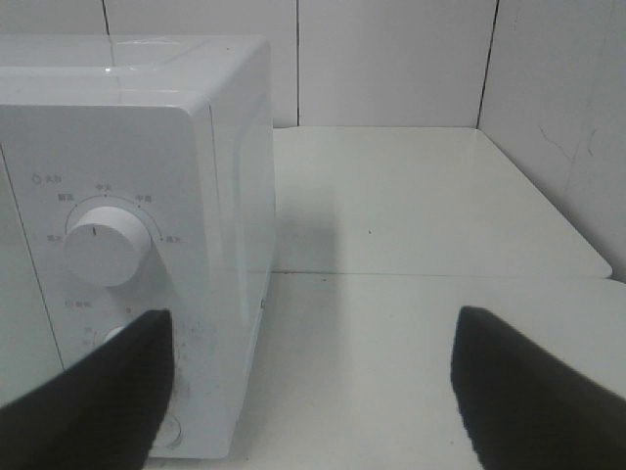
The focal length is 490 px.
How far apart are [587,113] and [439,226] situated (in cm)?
23.5

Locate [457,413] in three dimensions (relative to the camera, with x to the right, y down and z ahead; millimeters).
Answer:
(111, 152, 379)

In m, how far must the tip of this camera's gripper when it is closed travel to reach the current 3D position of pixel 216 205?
0.162

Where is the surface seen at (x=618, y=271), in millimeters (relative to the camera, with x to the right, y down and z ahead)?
(350, 63, 565)

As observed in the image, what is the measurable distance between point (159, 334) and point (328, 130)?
3.220 ft

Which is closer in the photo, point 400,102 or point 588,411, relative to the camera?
point 588,411

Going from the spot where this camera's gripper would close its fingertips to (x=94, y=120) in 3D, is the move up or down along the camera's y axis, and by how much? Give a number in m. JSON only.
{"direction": "up", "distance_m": 0.075}

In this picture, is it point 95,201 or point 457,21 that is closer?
point 95,201

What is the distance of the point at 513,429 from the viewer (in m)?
0.092

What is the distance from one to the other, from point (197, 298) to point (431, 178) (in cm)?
61.7

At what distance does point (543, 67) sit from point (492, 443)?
0.784m

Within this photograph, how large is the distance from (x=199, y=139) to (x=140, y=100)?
3.2cm

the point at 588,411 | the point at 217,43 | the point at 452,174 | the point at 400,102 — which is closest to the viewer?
the point at 588,411

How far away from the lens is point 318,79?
1.021 meters

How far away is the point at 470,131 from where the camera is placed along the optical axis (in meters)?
1.064

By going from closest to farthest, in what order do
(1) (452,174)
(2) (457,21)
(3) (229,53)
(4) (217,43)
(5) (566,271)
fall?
1. (3) (229,53)
2. (4) (217,43)
3. (5) (566,271)
4. (1) (452,174)
5. (2) (457,21)

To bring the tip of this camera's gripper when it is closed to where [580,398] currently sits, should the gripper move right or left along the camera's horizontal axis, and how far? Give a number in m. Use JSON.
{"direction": "right", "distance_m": 0.042}

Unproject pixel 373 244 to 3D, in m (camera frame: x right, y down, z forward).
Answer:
(0.076, 0.035, 0.613)

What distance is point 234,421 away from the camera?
337 millimetres

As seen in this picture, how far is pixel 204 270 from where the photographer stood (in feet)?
0.848

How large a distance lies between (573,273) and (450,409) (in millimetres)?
275

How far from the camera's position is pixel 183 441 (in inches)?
12.41

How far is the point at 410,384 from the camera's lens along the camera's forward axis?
405mm

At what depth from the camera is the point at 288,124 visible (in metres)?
1.070

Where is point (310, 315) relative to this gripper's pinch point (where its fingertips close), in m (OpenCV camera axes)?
(-0.003, 0.067, 0.364)

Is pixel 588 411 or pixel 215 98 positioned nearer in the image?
pixel 588 411

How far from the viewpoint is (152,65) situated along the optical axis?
12.62 inches
